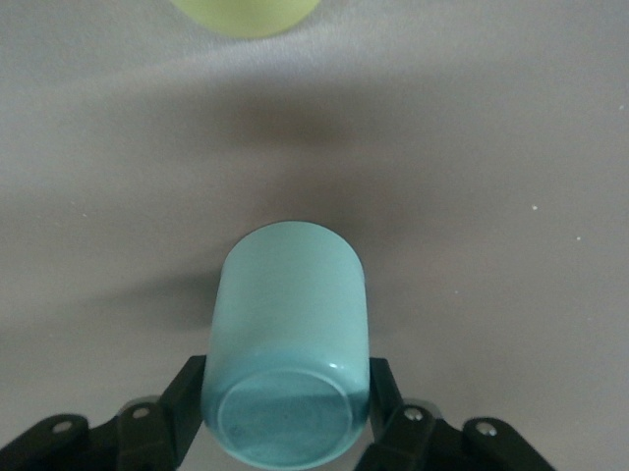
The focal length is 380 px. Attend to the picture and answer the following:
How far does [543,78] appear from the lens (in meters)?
0.16

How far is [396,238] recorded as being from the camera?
0.19 metres

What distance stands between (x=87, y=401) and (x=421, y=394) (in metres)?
0.20

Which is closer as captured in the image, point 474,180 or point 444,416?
point 474,180

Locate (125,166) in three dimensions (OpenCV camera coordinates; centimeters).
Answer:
(-8.7, -3.2, 17.1)

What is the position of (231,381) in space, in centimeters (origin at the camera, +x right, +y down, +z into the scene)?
(-2.7, 4.6, 12.2)

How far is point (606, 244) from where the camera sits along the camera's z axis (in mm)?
196

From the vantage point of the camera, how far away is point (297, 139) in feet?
0.56

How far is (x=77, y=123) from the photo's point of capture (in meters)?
0.16

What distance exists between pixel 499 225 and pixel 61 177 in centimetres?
21.0

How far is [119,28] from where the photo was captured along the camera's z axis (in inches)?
5.87

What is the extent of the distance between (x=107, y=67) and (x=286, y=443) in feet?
0.53

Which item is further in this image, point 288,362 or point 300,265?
point 300,265

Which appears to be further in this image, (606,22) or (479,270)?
(479,270)

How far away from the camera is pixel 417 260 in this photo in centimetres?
19.6

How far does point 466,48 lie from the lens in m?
0.16

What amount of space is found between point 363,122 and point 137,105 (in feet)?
0.32

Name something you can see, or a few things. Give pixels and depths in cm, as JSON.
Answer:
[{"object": "mint cup", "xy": [290, 324], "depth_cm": 13.0}]
